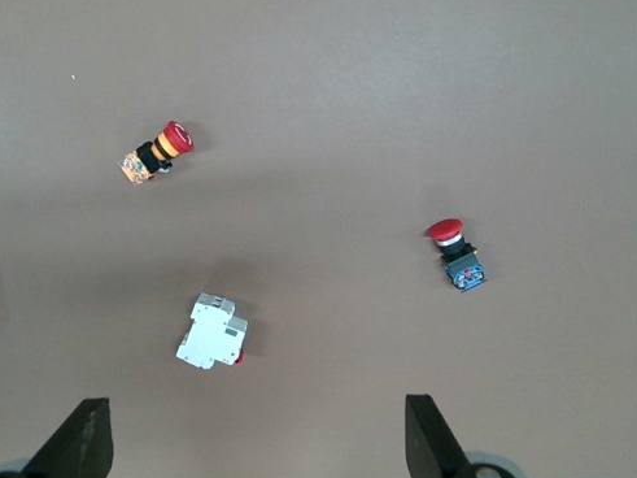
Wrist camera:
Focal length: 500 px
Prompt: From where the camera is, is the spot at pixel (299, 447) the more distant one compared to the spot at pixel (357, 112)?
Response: Yep.

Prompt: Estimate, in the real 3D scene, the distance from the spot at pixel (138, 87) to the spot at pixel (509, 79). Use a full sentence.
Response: A straight line from the spot at pixel (138, 87) to the spot at pixel (509, 79) would be 41.0cm long.

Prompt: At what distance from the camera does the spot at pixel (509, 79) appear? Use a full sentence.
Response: The distance from the camera to the spot at pixel (509, 79) is 55.4cm.

